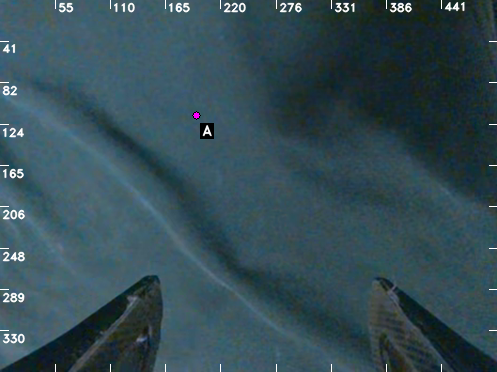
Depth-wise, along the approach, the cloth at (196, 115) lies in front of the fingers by 109 mm.
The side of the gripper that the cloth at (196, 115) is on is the left.
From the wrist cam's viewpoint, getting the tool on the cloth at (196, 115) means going up.
